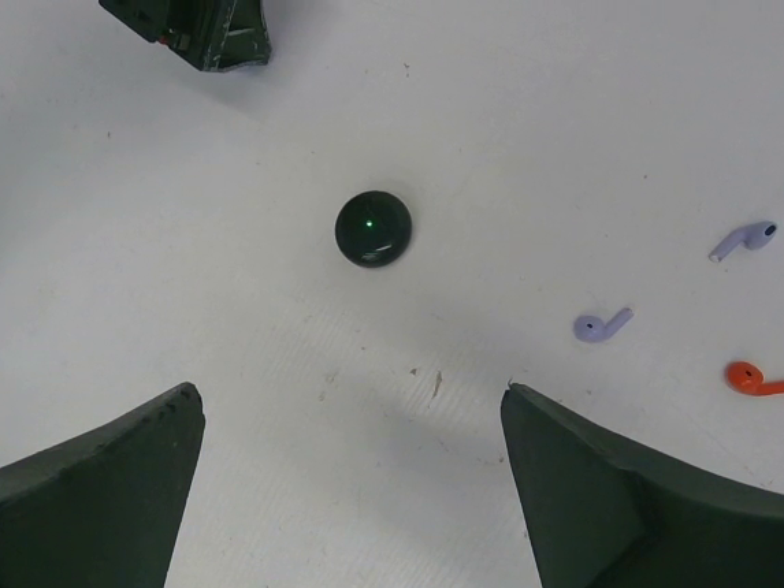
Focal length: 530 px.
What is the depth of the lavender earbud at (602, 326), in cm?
29.4
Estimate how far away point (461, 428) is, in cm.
31.6
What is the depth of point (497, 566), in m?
0.30
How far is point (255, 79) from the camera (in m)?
0.39
